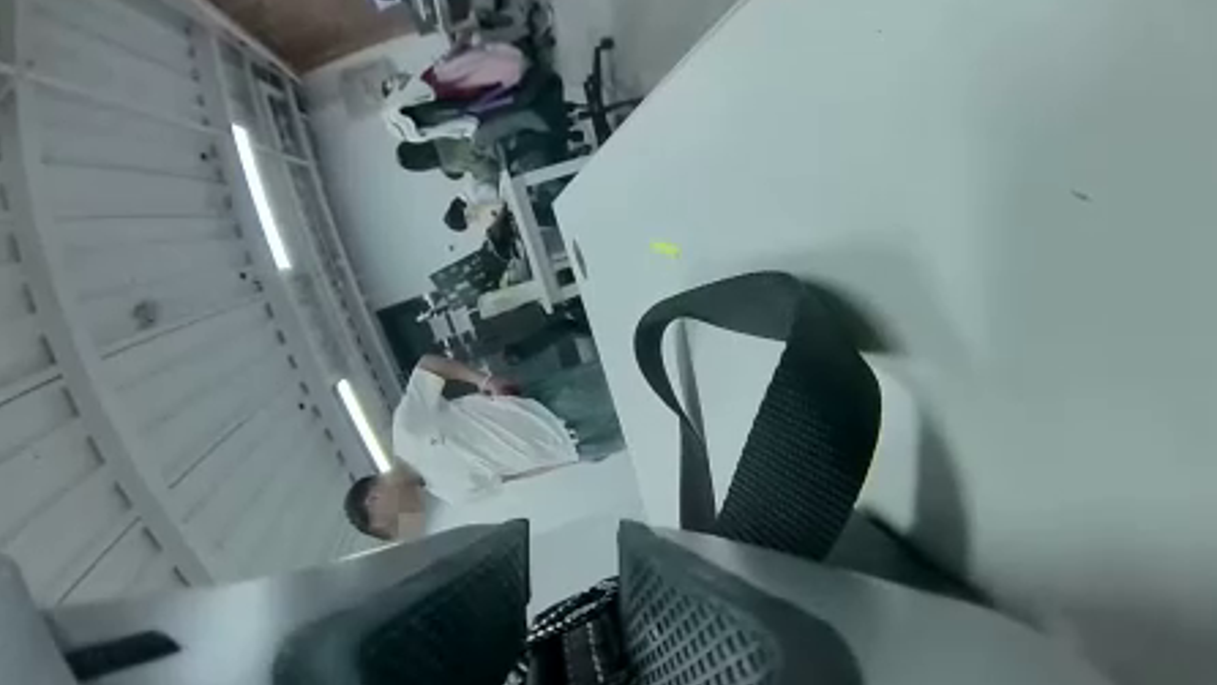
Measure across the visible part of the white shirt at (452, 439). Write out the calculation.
Real span ≈ 58.1 cm
Opposite edges: (394, 423), (549, 468)
Apparent span = √((549 - 394)² + (468 - 423)²) = 161 px
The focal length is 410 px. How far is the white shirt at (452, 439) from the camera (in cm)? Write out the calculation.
Distance from the camera = focal length · real span / apparent span = 410 · 58.1 / 161 = 148.0 cm
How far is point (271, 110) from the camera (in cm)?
335.6
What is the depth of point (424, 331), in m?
4.606
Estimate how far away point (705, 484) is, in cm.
31.3
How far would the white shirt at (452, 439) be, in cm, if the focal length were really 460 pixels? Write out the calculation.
Distance from the camera = focal length · real span / apparent span = 460 · 58.1 / 161 = 166.0 cm
